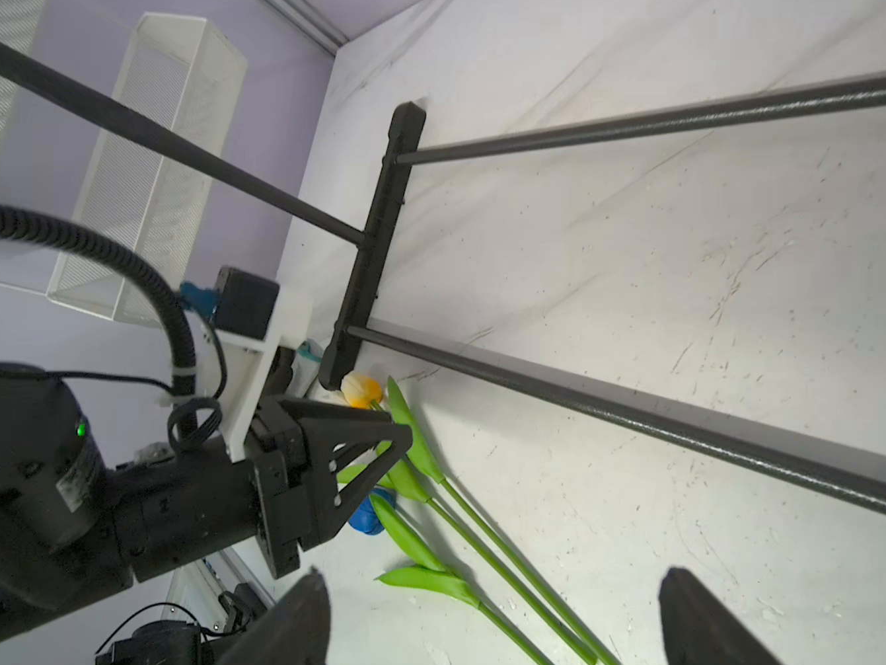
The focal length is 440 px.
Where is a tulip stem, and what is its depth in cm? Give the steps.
Position in the image: (565, 633)
Opposite edges: (431, 499), (595, 663)
Size in the image = √((595 - 431)² + (663 - 499)²) = 232 px
Actual size ≈ 16.3 cm
Distance = focal length · actual size / size in the image = 440 · 16.3 / 232 = 30.9 cm
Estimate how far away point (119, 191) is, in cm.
54.8
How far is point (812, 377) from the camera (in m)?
0.231
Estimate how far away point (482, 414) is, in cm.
36.5
